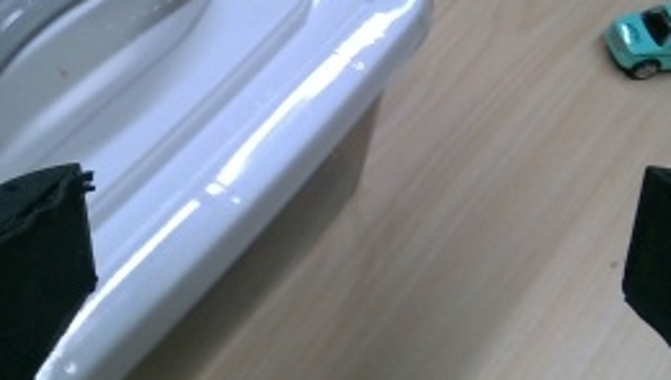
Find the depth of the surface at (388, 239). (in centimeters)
Approx. 30.2 centimeters
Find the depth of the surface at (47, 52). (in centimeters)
Approx. 17.9 centimeters
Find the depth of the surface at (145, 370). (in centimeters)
Approx. 26.7 centimeters
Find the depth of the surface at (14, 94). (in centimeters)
Approx. 17.5 centimeters
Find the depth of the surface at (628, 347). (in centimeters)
Approx. 27.5 centimeters
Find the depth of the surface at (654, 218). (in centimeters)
Approx. 8.5 centimeters
